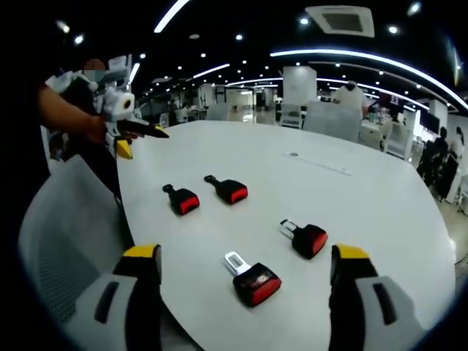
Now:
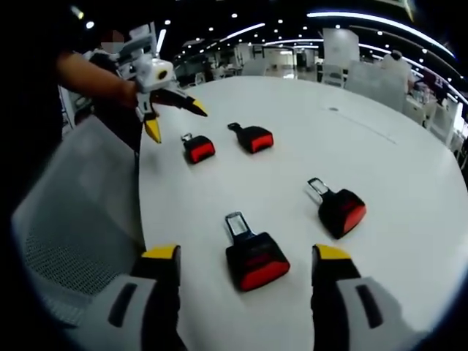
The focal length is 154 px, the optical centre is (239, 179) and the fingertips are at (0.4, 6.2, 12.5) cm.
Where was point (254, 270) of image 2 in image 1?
[258, 288]
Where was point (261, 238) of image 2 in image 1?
[256, 266]
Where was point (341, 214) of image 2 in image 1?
[309, 242]
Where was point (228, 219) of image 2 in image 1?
[226, 258]
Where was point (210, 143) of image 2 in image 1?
[195, 197]
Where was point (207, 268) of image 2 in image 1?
[219, 296]
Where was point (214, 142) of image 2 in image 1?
[198, 195]
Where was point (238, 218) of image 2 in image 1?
[234, 256]
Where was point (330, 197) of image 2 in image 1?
[299, 231]
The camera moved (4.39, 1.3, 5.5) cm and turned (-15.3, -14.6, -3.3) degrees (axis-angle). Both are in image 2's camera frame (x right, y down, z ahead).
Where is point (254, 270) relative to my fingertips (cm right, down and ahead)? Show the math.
In image 1: (258, 288)
Lens distortion: significant, but it mostly cancels in the depth
Without the rotation = (258, 288) rotated by (15.3, 14.6, 3.3) degrees = (290, 241)
Shift in x = 290 - 254 = 36 px
Pixels from centre = 290 - 239 = 51 px
Depth = (focal length * move right - pixels from centre * move ahead) / shift = (154 * 4.39 - 51 * 5.5) / 36 = (676.06 - 280.5) / 36 = 395.56 / 36 = 11.0 cm
Right of the camera ≈ 1.2 cm
Down from the camera ≈ 7.5 cm
Offset = (right, down, depth) - fingertips = (1.2, 7.5, 11.0) - (0.4, 6.2, 12.5) = (0.8, 1.3, -1.5) cm
Would closing now pinch that exact spot? maybe
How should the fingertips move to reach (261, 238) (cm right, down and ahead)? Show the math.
In image 1: (256, 266)
Lens distortion: significant, but it mostly cancels in the depth
Without the rotation = (256, 266) rotated by (15.3, 14.6, 3.3) degrees = (290, 223)
Shift in x = 290 - 261 = 29 px
Pixels from centre = 290 - 239 = 51 px
Depth = (focal length * move right - pixels from centre * move ahead) / shift = (154 * 4.39 - 51 * 5.5) / 29 = (676.06 - 280.5) / 29 = 395.56 / 29 = 13.6 cm
Right of the camera ≈ 2.1 cm
Down from the camera ≈ 5.6 cm
Offset = (right, down, depth) - fingertips = (2.1, 5.6, 13.6) - (0.4, 6.2, 12.5) = (1.7, -0.6, 1.1) cm
Would closing now pinch that exact spot? maybe
